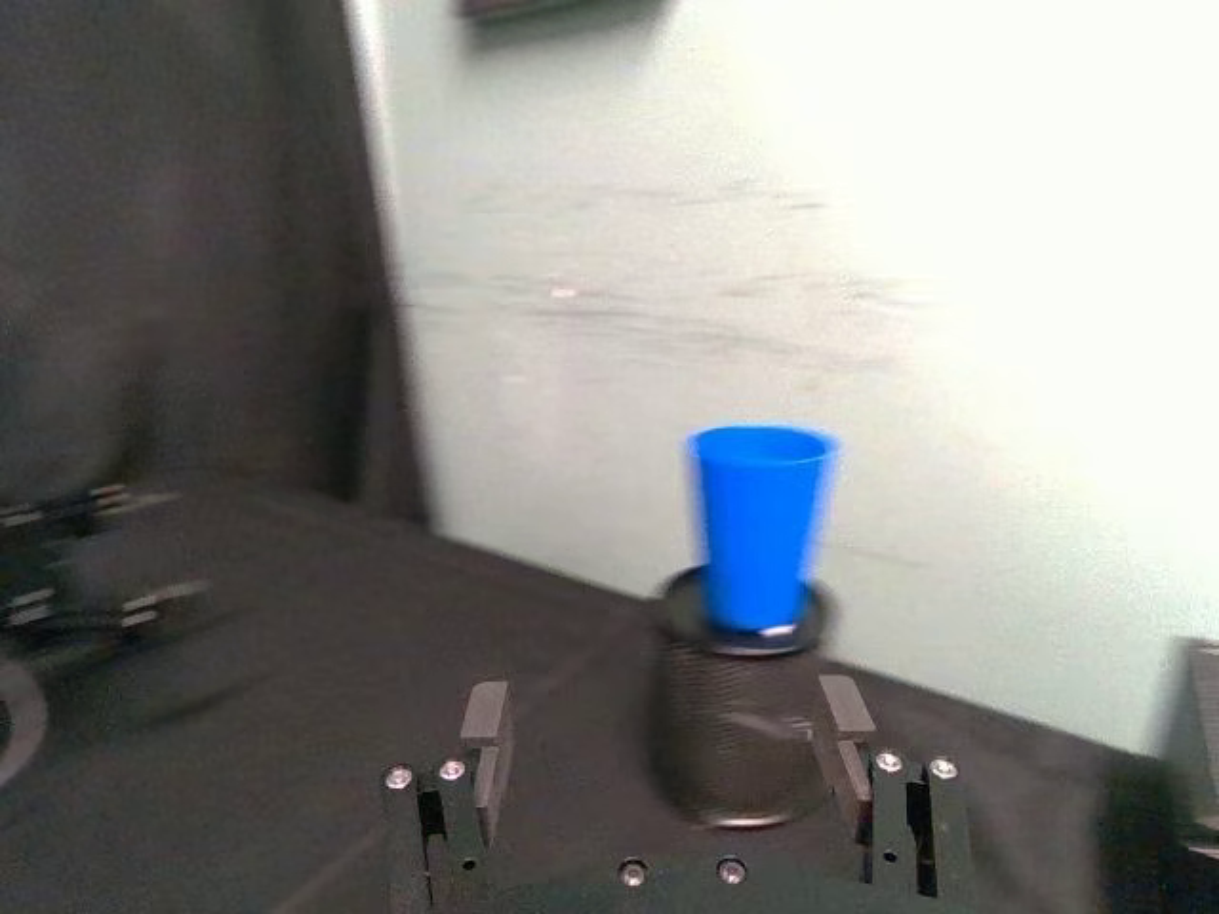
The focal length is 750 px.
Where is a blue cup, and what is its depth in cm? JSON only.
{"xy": [764, 475], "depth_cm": 30.6}
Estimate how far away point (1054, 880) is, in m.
0.319
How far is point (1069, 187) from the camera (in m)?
0.558
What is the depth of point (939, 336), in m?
0.641
